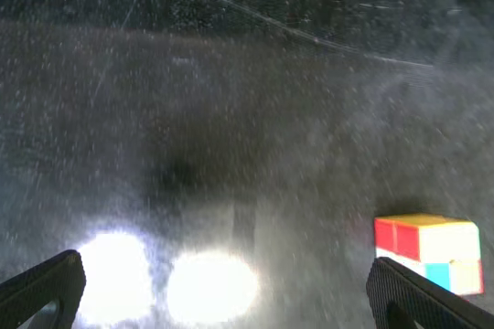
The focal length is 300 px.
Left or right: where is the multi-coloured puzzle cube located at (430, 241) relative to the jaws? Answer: right
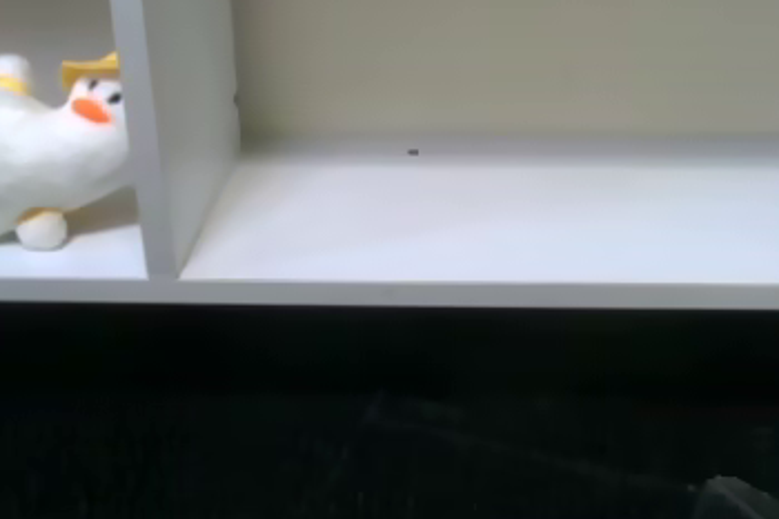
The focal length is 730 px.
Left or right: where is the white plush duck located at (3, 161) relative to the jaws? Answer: left
